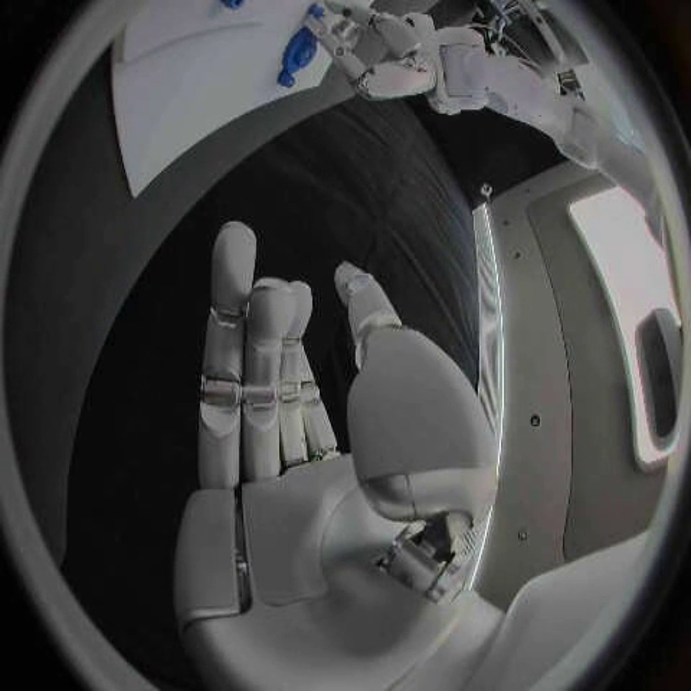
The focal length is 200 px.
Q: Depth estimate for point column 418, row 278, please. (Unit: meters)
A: 1.068
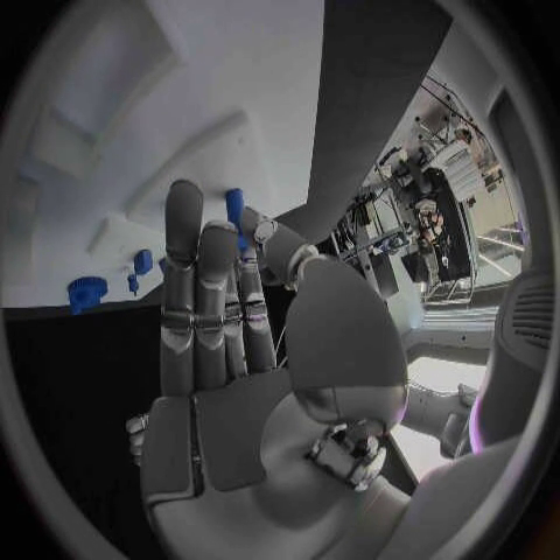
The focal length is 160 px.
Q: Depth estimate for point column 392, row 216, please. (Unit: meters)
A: 2.596
